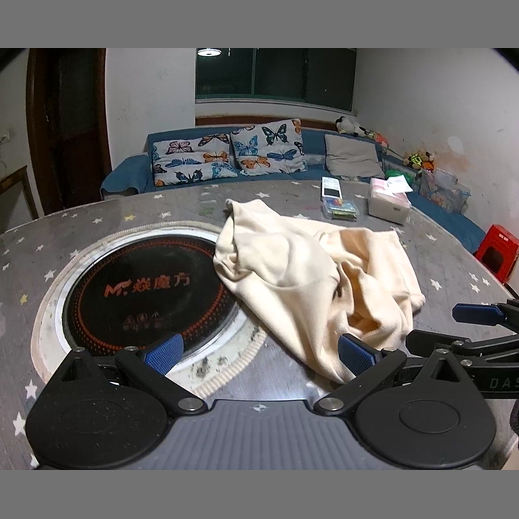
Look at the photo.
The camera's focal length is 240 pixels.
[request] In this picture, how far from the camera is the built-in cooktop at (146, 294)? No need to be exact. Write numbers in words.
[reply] ten inches
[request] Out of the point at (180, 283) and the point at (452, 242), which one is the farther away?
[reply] the point at (452, 242)
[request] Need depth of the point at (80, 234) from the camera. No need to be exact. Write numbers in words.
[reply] fourteen inches
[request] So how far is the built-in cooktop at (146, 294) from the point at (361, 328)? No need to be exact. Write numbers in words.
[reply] nine inches
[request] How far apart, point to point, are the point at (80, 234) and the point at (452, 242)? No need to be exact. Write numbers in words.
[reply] thirty inches
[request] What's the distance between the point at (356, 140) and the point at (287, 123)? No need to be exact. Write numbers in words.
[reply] thirty inches
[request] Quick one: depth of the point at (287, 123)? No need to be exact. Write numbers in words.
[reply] sixty-eight inches
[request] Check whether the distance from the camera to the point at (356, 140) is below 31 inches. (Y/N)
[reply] N
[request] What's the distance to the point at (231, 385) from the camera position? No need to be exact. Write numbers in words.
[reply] seven inches
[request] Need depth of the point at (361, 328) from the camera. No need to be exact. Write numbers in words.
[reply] eight inches
